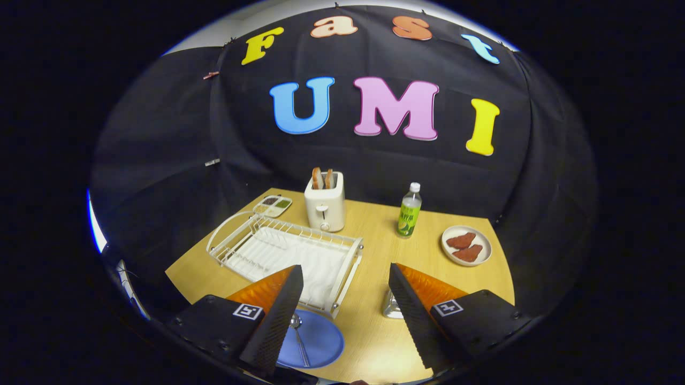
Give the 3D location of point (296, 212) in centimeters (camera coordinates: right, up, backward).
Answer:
(-21.1, -6.0, -70.1)

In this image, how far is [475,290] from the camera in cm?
31.7

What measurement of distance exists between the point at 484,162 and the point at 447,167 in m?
0.203

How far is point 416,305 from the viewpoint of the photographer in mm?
76

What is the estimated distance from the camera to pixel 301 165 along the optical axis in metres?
0.829

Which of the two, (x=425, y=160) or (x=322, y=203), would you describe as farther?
(x=425, y=160)

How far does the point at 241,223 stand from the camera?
0.616 m

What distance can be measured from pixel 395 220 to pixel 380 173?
0.254 meters

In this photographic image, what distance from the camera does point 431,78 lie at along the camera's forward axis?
1.583ft

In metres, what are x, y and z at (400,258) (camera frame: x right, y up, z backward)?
(0.156, -0.199, -0.471)

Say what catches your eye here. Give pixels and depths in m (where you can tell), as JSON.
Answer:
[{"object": "spoon", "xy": [299, 337]}, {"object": "dish rack", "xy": [284, 251], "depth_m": 0.486}, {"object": "blue plate", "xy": [321, 342]}, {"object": "table", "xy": [374, 331]}, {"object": "metal basket", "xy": [390, 309], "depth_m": 0.300}]

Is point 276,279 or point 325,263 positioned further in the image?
point 325,263

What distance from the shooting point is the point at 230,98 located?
26.74 inches

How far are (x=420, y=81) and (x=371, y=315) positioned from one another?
897 mm

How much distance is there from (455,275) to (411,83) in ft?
2.593

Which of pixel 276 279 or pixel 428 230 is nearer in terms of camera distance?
pixel 276 279

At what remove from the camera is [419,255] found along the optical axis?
0.475 meters

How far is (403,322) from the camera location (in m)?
0.275
